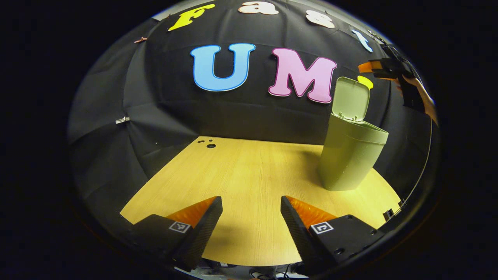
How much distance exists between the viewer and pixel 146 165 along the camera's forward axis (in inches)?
24.08

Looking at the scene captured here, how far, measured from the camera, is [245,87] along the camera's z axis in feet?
1.85

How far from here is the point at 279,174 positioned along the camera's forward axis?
0.49 meters

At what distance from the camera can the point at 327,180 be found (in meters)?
0.40

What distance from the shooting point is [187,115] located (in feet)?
2.22

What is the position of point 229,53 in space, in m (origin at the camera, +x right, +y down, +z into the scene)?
(-0.101, -0.504, 0.454)

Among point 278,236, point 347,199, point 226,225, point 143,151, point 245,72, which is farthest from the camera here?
point 143,151

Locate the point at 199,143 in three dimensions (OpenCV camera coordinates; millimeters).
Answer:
(-303, 0, 709)

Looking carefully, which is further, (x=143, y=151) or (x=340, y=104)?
(x=143, y=151)

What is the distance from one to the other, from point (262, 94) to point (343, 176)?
548 mm

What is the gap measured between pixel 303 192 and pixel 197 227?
0.42 metres

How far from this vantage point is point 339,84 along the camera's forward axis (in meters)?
0.34

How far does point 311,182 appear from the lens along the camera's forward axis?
1.457 ft

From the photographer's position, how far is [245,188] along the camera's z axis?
1.362 ft

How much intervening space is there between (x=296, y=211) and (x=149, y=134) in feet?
2.85

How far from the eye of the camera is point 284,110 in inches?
24.60

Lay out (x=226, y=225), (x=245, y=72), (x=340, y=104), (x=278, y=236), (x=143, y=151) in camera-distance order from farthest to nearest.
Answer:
(x=143, y=151) > (x=245, y=72) > (x=340, y=104) > (x=226, y=225) > (x=278, y=236)

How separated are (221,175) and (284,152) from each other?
0.37m

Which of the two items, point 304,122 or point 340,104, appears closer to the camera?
point 340,104

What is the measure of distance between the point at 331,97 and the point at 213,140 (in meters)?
0.75

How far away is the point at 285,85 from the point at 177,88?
0.59 m

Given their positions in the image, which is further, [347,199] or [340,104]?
[340,104]

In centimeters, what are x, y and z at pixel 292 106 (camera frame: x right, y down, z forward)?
(22.5, -22.8, 60.2)
